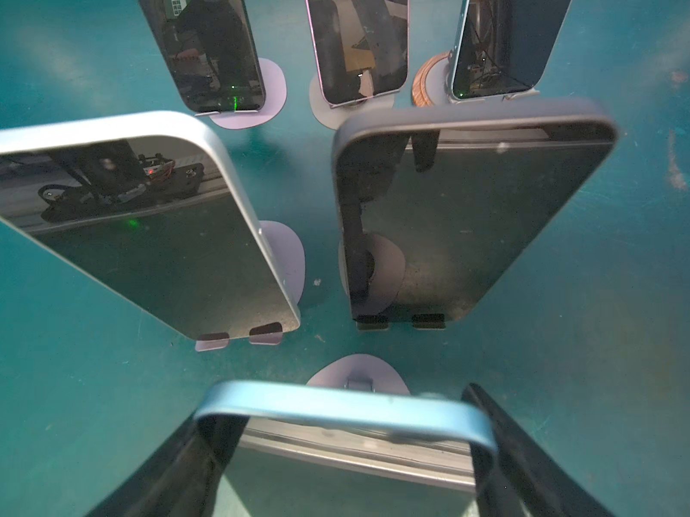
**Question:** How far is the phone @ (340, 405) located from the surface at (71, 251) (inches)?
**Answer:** My estimate is 4.1 in.

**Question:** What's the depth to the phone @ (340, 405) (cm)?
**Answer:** It's roughly 6.7 cm from the lens.

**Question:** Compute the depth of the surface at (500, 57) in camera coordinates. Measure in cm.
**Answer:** 19.7 cm, roughly.

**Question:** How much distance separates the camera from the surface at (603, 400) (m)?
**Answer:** Depth: 0.198 m.

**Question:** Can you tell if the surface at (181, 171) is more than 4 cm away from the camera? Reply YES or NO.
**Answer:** YES

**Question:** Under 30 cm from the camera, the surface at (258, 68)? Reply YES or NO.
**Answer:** YES

